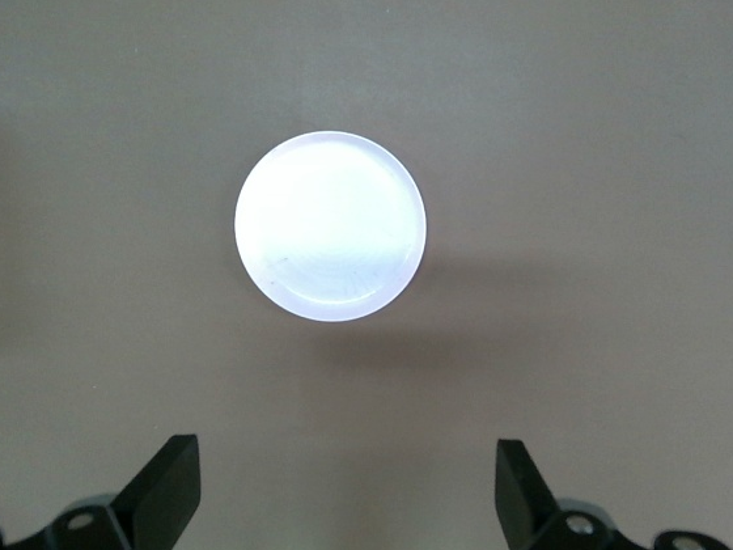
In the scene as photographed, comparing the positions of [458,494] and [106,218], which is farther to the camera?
[458,494]

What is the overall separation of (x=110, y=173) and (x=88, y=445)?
11.91 inches

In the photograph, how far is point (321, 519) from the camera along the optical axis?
0.578 metres

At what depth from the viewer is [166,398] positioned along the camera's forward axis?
556mm

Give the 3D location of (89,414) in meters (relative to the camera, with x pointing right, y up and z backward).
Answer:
(-0.302, -0.152, -0.564)

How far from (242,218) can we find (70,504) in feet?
1.293

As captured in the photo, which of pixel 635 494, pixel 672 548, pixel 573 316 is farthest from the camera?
pixel 635 494

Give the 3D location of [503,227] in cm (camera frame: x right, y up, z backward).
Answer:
(13.7, 4.8, -50.0)

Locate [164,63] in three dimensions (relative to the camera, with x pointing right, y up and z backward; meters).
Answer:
(-0.192, 0.202, -0.483)

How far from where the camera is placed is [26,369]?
0.556 meters

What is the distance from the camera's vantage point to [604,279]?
506 millimetres

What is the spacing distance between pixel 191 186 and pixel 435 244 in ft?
0.816

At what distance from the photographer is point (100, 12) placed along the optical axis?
0.476 metres

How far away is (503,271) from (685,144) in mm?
213

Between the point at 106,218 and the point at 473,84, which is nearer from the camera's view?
the point at 473,84

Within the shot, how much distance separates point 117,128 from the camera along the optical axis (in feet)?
1.634

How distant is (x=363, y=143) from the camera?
47.4 centimetres

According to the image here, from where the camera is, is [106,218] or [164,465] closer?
[164,465]

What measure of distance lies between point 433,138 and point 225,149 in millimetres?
203

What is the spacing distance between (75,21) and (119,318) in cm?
29.1

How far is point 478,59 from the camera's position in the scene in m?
0.468

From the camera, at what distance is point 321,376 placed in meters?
0.542

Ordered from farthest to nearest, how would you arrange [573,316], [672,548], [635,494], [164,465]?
[635,494] > [573,316] > [164,465] > [672,548]
